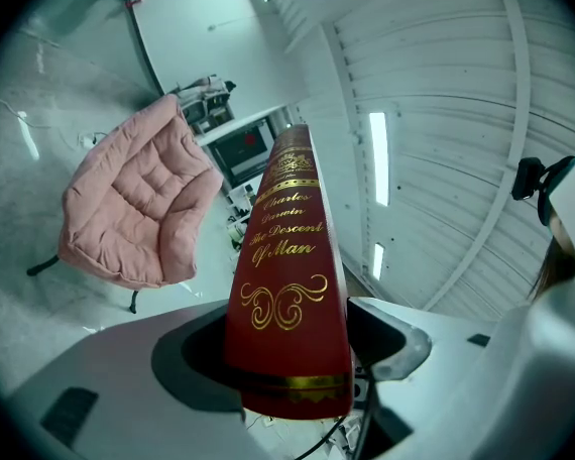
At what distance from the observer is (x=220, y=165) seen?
4403 millimetres

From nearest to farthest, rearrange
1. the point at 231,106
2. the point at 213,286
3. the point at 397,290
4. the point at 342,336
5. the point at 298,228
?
the point at 342,336
the point at 298,228
the point at 213,286
the point at 231,106
the point at 397,290

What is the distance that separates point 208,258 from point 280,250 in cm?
241.2

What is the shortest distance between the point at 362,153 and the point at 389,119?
2.575 ft

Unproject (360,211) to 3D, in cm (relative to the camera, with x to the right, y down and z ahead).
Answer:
(145.8, -36.8, 284.1)

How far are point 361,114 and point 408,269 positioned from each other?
2.818 m

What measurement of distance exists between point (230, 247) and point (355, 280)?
355.7cm

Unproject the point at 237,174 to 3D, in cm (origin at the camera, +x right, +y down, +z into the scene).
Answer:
(-163.7, -181.4, 468.5)

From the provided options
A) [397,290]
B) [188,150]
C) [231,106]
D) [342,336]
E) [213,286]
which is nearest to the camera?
[342,336]

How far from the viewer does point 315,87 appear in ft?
7.113

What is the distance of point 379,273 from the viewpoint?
9.603 ft

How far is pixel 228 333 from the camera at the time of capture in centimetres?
7.7

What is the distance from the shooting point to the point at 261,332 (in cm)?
7.1

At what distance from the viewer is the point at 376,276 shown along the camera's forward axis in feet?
10.146

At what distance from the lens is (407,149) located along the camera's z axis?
4.673ft

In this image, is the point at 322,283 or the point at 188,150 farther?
the point at 188,150

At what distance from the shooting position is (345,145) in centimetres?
243.7

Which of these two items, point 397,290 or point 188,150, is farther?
point 397,290

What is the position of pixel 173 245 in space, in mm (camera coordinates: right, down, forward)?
(-534, 76, 624)

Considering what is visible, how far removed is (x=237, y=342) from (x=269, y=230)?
0.071 metres

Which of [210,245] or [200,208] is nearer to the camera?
[200,208]

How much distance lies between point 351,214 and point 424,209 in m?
1.898

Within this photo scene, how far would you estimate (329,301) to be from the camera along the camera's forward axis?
7.3 centimetres
